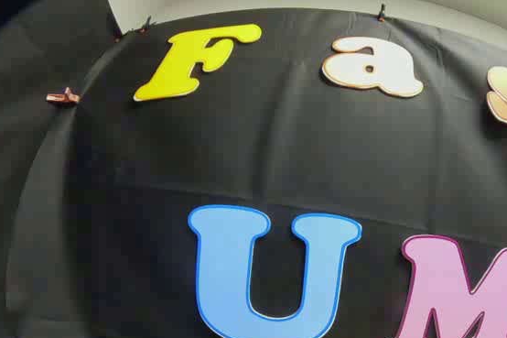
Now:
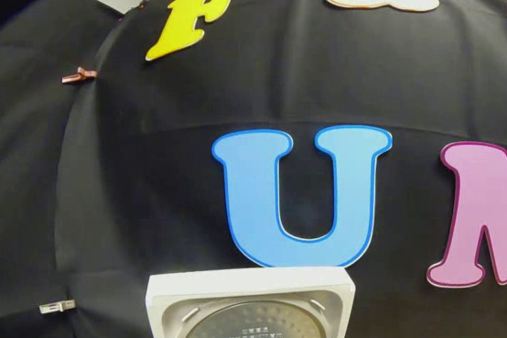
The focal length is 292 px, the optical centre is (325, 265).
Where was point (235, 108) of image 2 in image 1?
[217, 178]
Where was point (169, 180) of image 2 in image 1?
[137, 240]
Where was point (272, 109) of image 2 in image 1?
[254, 186]
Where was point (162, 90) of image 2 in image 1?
[144, 139]
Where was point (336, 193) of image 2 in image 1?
[305, 278]
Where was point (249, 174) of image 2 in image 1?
[224, 251]
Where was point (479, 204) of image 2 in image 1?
[429, 291]
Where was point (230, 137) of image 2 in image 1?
[208, 209]
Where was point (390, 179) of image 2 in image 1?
[354, 264]
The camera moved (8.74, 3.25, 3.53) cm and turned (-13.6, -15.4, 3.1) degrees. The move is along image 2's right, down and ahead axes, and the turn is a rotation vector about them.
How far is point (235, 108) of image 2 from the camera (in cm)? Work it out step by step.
In image 1: (217, 178)
Lens distortion: too large to triangulate
Depth ≈ 47.3 cm
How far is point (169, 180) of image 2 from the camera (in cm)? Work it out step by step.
In image 1: (137, 240)
Lens distortion: too large to triangulate
Depth ≈ 55.6 cm
